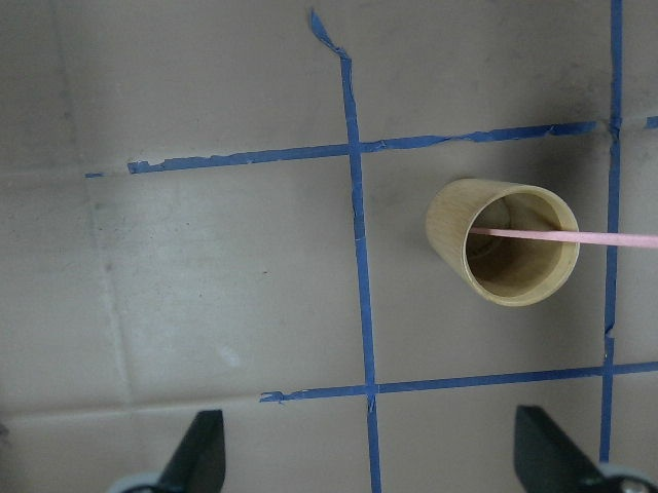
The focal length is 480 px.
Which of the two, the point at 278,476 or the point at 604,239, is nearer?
the point at 604,239

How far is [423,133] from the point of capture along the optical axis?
0.432 meters

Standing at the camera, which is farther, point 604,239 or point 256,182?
point 256,182

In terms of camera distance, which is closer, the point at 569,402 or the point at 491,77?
the point at 491,77

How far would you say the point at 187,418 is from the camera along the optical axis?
486mm

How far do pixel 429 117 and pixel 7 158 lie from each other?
388 millimetres

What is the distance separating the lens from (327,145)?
0.433 m

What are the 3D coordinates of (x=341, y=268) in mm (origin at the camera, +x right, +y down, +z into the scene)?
(7, 24, 456)

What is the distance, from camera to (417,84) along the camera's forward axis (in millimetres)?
423

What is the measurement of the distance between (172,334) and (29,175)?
7.80 inches

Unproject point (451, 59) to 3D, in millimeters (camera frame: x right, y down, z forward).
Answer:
(103, -163, 419)

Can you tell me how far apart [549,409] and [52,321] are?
1.659 ft

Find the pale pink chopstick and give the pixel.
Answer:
(577, 236)

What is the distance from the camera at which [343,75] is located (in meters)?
0.422

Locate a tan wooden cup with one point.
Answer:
[505,240]

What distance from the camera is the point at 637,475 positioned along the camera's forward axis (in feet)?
1.638

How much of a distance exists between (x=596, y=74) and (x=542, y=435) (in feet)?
1.312

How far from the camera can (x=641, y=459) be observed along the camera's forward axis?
1.631 ft

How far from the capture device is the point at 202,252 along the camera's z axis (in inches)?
17.80
